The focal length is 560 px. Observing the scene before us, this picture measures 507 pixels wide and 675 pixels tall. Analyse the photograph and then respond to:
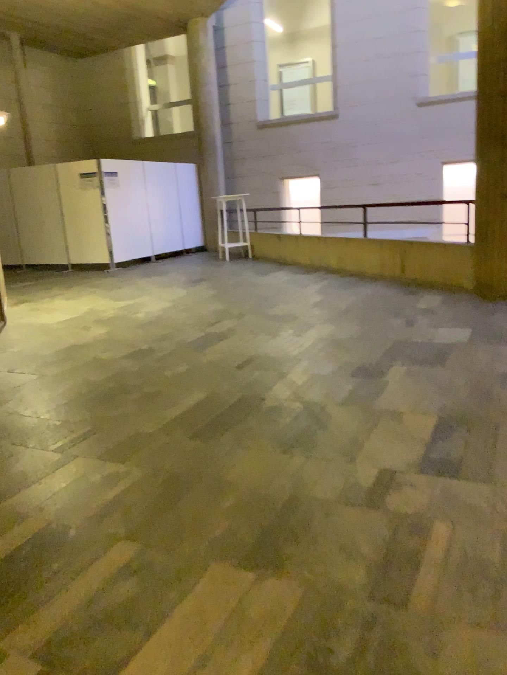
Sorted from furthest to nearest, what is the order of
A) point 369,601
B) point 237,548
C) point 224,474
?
point 224,474, point 237,548, point 369,601

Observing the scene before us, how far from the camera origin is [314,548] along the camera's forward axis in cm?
173

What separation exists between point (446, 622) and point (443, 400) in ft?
5.16

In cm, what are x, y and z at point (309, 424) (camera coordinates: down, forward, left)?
(45, 268, -27)

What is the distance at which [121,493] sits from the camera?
2148 millimetres

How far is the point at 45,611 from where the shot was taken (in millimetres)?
1539

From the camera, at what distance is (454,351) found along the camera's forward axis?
12.1 ft

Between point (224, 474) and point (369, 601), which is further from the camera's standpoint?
point (224, 474)

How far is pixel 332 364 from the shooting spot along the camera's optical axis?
3574 millimetres

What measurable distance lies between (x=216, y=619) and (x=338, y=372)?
83.1 inches

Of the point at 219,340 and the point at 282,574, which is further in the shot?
the point at 219,340

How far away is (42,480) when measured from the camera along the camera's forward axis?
7.54 ft

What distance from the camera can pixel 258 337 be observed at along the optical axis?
14.2ft

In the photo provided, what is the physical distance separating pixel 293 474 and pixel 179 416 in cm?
88

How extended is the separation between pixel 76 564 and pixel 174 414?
1.25m

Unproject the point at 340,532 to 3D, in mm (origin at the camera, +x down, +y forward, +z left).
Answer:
(651, 1801, -284)

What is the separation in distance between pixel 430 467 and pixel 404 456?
0.13 meters

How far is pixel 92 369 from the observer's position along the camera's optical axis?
3.86 meters

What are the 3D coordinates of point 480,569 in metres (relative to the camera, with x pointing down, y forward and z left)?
(0.68, 1.59, -0.65)

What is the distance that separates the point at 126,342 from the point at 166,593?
10.1 feet

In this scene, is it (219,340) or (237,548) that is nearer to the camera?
(237,548)

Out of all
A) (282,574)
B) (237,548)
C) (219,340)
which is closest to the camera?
(282,574)

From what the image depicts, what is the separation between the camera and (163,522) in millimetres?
1930
